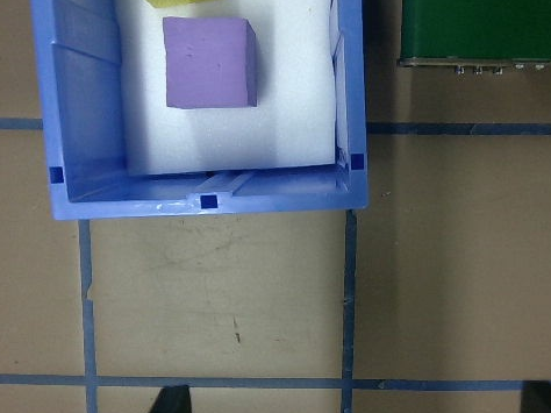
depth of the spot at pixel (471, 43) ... 15.3 inches
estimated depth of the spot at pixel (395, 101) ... 18.2 inches
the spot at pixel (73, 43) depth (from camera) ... 14.5 inches
